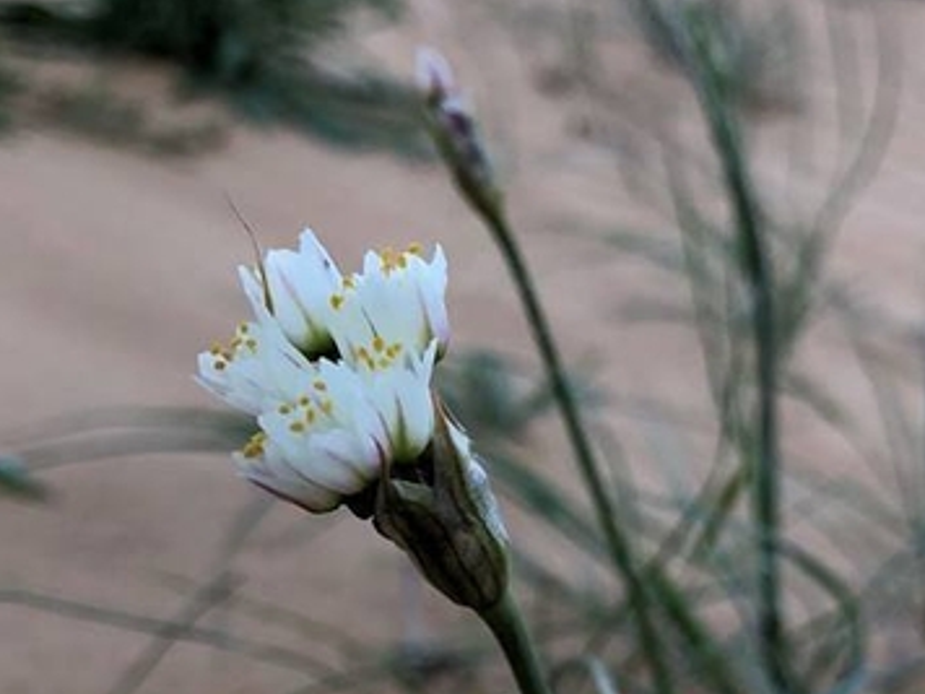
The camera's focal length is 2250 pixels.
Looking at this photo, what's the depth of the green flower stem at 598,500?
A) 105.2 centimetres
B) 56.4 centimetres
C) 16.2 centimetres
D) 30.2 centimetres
D
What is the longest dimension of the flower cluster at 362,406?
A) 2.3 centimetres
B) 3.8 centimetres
B
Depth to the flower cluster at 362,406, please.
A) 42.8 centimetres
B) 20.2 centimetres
B
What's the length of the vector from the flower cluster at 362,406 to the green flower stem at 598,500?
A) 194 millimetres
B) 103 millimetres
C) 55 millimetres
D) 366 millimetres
B
